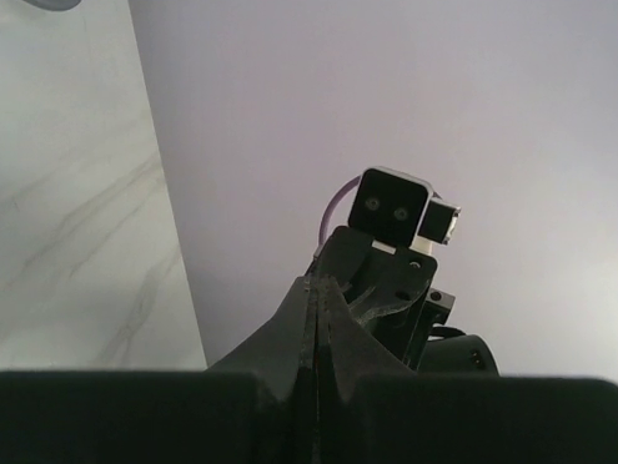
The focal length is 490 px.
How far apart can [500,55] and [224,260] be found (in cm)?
51.9

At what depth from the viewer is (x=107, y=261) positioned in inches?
20.19

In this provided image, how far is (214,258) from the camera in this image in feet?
2.492

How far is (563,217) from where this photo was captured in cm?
71.9

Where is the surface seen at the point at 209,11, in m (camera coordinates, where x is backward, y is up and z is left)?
(-0.748, 0.340, 0.154)

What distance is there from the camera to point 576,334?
2.379ft

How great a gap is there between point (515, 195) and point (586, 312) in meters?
0.206

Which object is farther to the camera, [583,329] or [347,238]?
[583,329]

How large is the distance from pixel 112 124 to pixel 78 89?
0.240 feet

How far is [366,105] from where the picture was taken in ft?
2.410

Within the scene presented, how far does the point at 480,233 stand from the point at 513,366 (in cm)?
20.7

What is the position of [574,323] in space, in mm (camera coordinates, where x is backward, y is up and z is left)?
(-724, -138, -399)

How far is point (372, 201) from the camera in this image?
0.287m

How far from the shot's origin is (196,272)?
2.498ft

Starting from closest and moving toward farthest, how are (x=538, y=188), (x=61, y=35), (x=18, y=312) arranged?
(x=18, y=312), (x=61, y=35), (x=538, y=188)

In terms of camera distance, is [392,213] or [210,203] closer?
[392,213]

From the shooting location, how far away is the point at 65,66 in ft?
1.696

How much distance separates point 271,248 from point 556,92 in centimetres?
48.6

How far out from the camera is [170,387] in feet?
0.119

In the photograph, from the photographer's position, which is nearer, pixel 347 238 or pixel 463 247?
pixel 347 238

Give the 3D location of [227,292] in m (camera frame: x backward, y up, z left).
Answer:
(-0.760, -0.093, 0.125)

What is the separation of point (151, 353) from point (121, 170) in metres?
0.222

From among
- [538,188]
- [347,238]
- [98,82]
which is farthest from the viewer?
[538,188]
